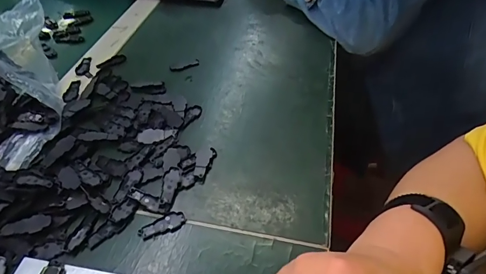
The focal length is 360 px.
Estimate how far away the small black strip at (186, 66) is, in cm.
46.2
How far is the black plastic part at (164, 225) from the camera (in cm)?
30.1
